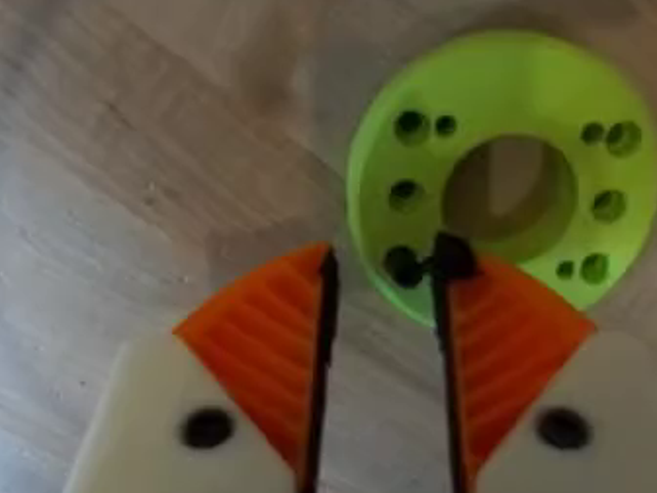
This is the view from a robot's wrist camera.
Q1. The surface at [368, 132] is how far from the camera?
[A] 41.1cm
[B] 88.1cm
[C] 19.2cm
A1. C

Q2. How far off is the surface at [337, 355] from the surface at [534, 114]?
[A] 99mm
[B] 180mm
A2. A

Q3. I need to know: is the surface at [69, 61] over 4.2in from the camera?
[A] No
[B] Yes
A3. B

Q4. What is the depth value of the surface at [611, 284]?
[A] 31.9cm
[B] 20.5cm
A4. B

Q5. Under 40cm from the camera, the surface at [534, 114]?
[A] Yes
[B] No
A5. A

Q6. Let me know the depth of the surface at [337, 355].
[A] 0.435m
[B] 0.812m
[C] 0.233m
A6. C

